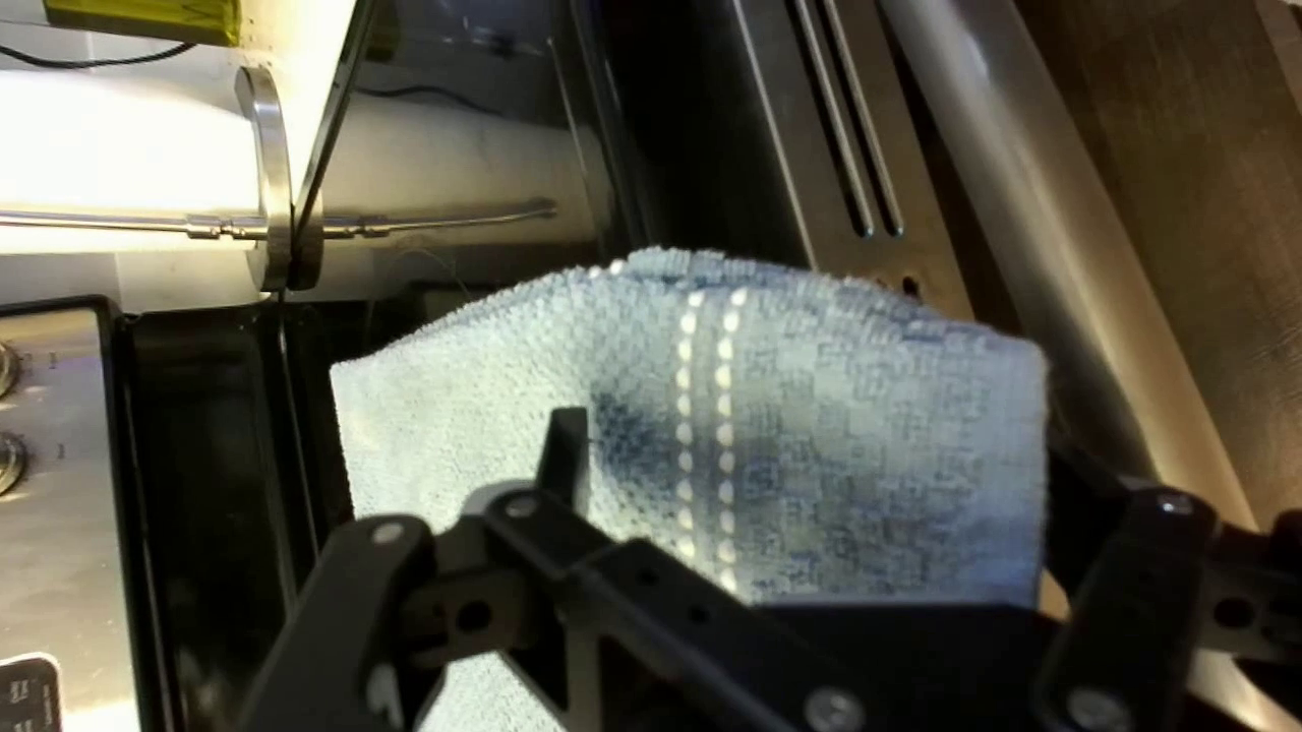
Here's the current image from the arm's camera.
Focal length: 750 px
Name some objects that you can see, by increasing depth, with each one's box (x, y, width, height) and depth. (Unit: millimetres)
1. paper towel roll: [322, 95, 291, 151]; 326 mm
2. paper towel roll: [0, 71, 259, 182]; 474 mm
3. metal paper towel holder: [0, 67, 557, 225]; 540 mm

